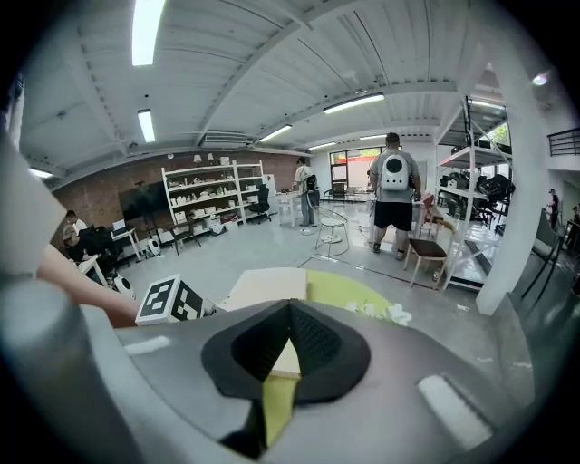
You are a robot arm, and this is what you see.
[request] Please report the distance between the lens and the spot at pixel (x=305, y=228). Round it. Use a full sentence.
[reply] The spot at pixel (x=305, y=228) is at a depth of 3.1 metres.
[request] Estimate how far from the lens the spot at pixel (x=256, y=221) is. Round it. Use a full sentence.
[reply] The distance between the lens and the spot at pixel (x=256, y=221) is 4.1 metres.
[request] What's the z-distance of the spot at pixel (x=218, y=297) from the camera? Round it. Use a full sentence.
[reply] The camera is separated from the spot at pixel (x=218, y=297) by 1.4 metres.
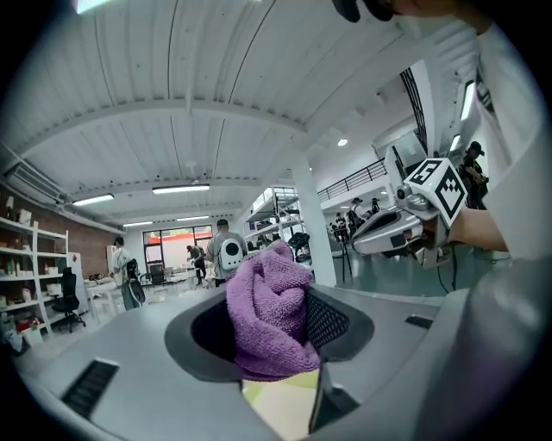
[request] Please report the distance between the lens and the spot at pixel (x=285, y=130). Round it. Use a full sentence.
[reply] The spot at pixel (x=285, y=130) is at a depth of 1.6 metres.
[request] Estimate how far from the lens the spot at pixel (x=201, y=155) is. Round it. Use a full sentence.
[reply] The distance between the lens and the spot at pixel (x=201, y=155) is 2.0 metres.
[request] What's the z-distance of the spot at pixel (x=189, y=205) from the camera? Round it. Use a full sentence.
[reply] The camera is separated from the spot at pixel (x=189, y=205) by 3.9 metres.
